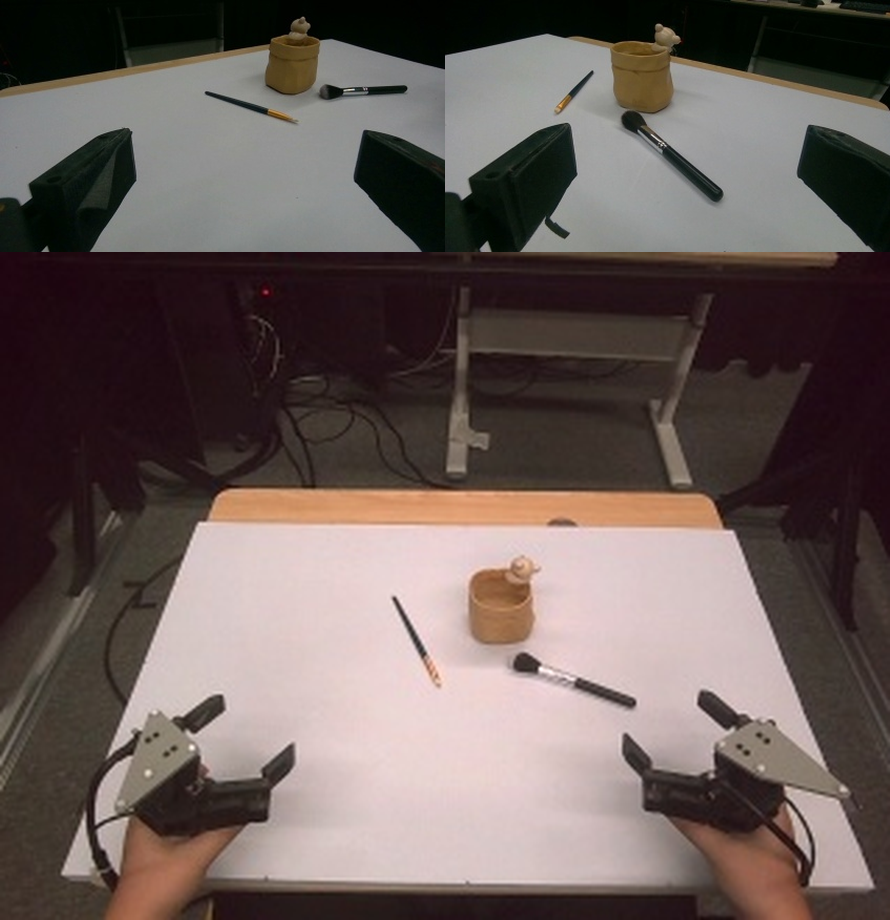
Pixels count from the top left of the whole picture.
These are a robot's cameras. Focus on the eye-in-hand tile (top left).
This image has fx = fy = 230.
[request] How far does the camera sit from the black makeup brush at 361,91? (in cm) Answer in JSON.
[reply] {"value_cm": 36}
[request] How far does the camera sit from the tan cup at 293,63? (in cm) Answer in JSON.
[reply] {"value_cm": 34}
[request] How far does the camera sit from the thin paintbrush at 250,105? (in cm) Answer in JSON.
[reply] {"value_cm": 33}
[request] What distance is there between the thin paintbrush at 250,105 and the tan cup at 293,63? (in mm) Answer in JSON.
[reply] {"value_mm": 91}
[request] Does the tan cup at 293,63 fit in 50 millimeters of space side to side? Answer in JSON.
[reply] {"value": false}
